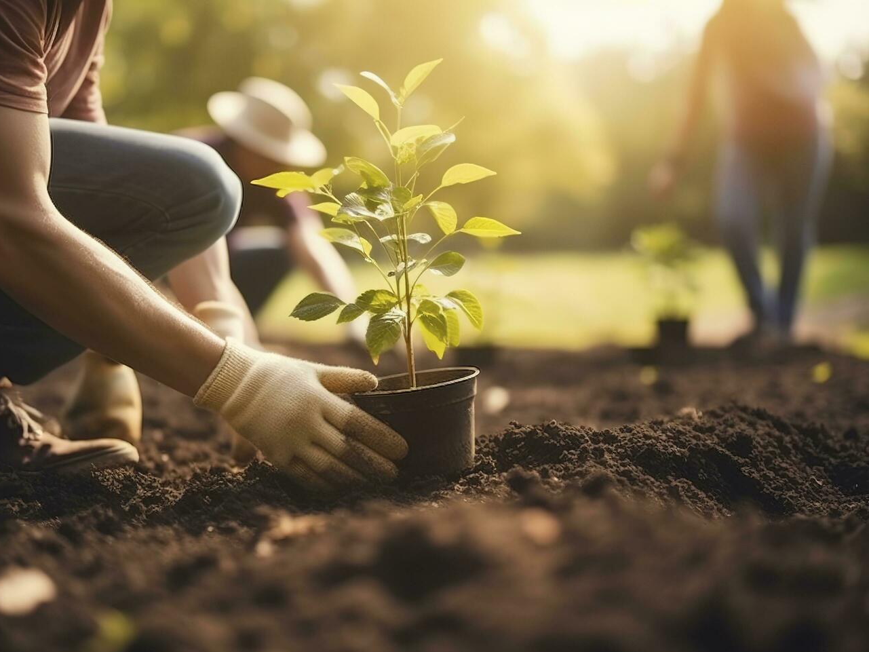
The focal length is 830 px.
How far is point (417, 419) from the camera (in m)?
1.85
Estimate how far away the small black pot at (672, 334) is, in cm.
501.6
